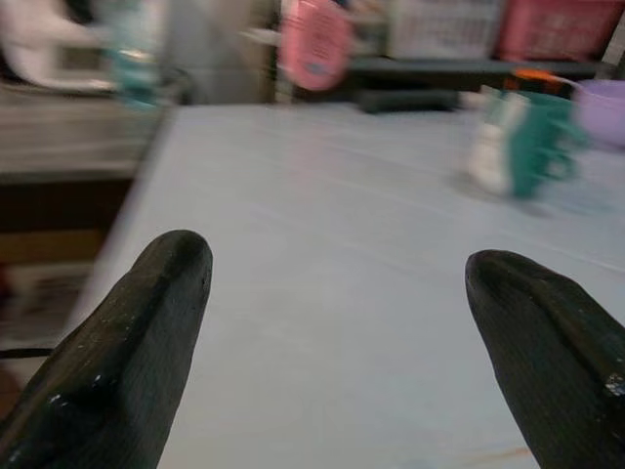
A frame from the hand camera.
| camera depth of point 539,179 | 36.0 cm |
| distance between point 149,148 and point 316,333 | 39.2 cm |
| point 76,22 depth (from camera) | 77.4 cm |
| point 278,86 depth value | 76.3 cm |
